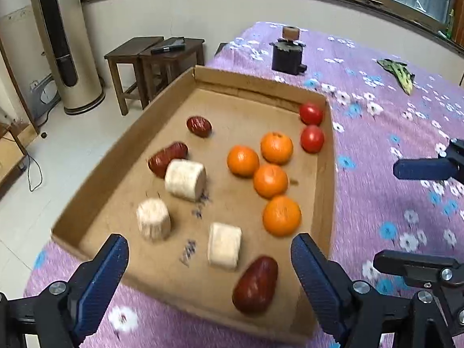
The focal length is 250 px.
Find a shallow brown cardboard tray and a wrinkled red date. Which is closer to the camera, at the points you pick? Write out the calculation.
Shallow brown cardboard tray: at (244, 106), depth ~ 34.0 cm
Wrinkled red date: at (197, 125), depth ~ 28.1 cm
Compare the depths: 28.1 < 34.0
Answer: wrinkled red date
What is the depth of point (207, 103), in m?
0.342
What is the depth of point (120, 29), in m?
1.573
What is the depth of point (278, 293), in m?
0.172
